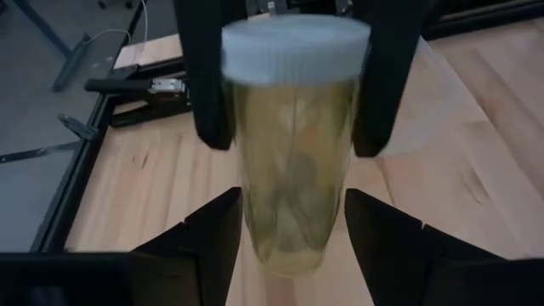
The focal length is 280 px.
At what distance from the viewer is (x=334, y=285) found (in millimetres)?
251

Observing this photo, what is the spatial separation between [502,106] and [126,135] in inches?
20.00

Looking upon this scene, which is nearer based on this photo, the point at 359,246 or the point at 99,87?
the point at 359,246

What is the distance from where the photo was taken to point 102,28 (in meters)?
2.57

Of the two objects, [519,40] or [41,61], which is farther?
[41,61]

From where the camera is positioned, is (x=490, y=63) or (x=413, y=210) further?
(x=490, y=63)

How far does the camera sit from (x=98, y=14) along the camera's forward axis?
2.77m

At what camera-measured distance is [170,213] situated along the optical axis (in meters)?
0.33

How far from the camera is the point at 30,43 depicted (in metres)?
2.65

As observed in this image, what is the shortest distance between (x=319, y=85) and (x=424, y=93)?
13.76 inches

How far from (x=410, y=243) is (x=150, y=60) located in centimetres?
56.5

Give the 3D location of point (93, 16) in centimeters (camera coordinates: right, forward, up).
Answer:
(-182.7, 275.0, 140.7)

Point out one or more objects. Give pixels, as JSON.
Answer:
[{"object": "single medicine bottle", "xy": [292, 145]}]

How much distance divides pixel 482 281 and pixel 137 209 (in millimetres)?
359

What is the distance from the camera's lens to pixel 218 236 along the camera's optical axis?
7.5 centimetres

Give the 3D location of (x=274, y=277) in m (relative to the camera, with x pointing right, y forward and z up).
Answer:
(0.001, 0.264, -0.117)

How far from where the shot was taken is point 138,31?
244.0 centimetres

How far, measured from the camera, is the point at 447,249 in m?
0.06
